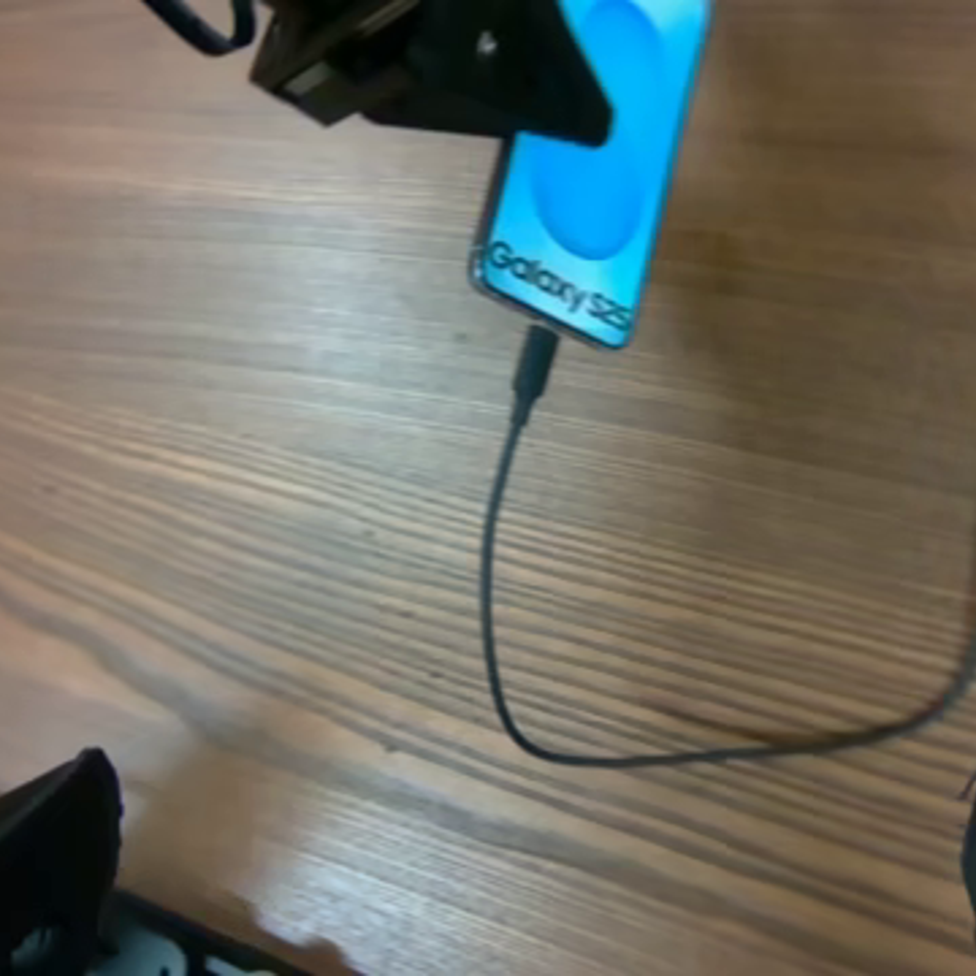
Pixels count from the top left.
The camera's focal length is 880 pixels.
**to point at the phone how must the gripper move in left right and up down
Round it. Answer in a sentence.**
Slide 0.01 meters right and 0.03 meters up.

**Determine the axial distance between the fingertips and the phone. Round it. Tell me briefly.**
Looks like 0.24 meters.

